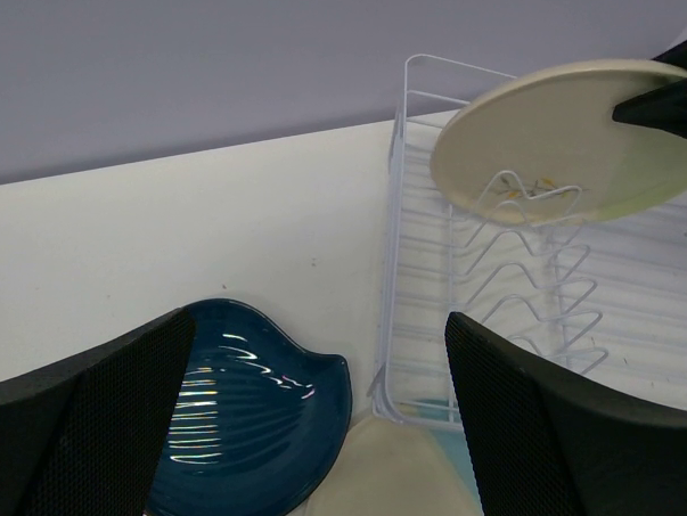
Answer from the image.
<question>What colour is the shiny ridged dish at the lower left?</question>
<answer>The dish is dark teal blue.</answer>
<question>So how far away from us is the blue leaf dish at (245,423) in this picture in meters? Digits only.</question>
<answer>0.320</answer>
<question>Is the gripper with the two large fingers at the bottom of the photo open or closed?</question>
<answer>It is open.</answer>
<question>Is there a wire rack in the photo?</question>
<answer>Yes, there is a wire rack on the table.</answer>
